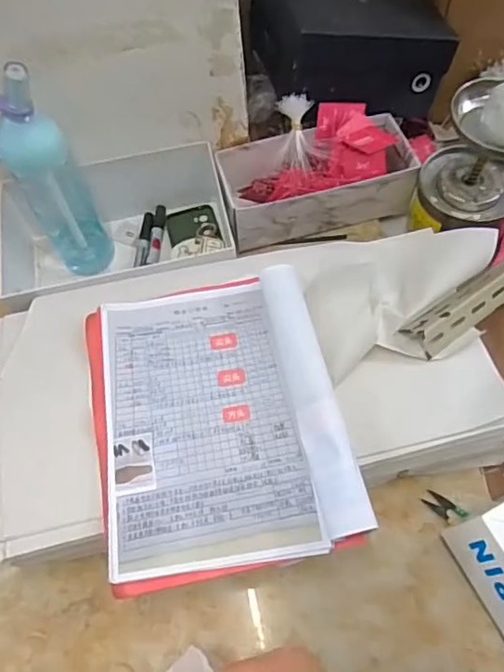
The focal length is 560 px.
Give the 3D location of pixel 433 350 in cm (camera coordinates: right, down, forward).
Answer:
(20.2, 1.6, 61.5)

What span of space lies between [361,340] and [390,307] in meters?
0.07

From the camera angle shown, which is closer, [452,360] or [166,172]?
[452,360]

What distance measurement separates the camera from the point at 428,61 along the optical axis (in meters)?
0.83

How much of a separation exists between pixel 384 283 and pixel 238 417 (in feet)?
0.77

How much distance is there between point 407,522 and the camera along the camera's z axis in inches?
25.63

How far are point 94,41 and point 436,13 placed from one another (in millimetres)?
528

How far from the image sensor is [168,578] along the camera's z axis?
534 millimetres

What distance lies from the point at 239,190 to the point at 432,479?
1.579 feet

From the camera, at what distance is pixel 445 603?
608 mm

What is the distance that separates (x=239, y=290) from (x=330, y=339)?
12.4cm

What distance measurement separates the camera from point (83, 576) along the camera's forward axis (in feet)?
2.11

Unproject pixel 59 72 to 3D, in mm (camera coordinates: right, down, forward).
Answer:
(-231, -316, 674)

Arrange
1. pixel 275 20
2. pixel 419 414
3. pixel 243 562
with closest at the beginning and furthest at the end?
pixel 243 562 < pixel 419 414 < pixel 275 20

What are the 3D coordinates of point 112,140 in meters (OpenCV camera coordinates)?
(-0.191, -0.269, 0.770)

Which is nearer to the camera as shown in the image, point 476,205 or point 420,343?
point 420,343

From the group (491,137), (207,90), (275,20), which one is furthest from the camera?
(275,20)

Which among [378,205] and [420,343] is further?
[378,205]

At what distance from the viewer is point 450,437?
0.59 meters

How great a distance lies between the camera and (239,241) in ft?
2.69

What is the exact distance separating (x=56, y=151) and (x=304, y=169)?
12.95 inches

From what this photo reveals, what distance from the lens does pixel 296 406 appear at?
57.4 centimetres

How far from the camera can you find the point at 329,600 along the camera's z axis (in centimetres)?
61.3
